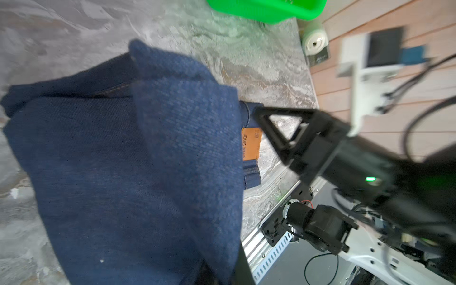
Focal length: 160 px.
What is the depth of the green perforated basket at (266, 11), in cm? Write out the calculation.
Actual size ≈ 20.5 cm
Edge pixels: (220, 11), (321, 11)
Apparent size = 321 − 220 = 101 px
Depth = focal length × actual size / apparent size = 160 × 20.5 / 101 = 32.5 cm
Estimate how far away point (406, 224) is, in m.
0.143
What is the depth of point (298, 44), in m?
0.440
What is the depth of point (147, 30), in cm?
26.8
